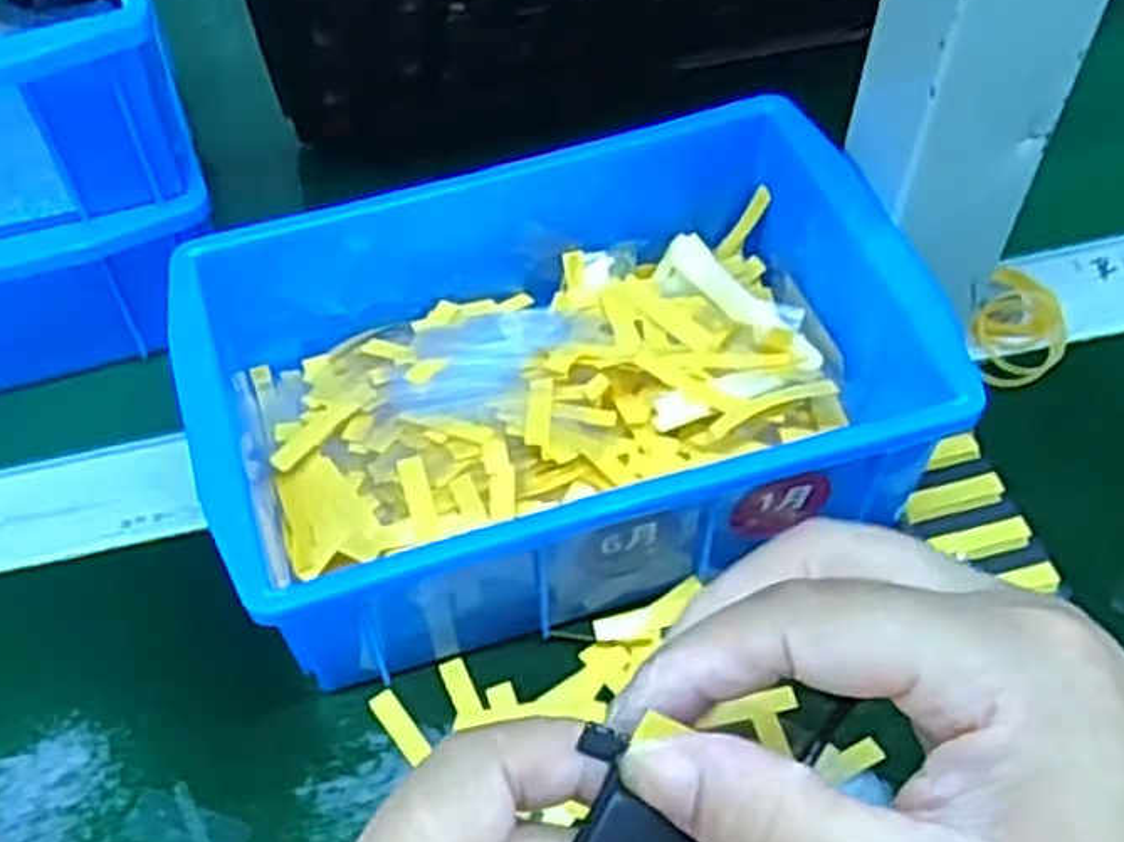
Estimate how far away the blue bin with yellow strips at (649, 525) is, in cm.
34.2
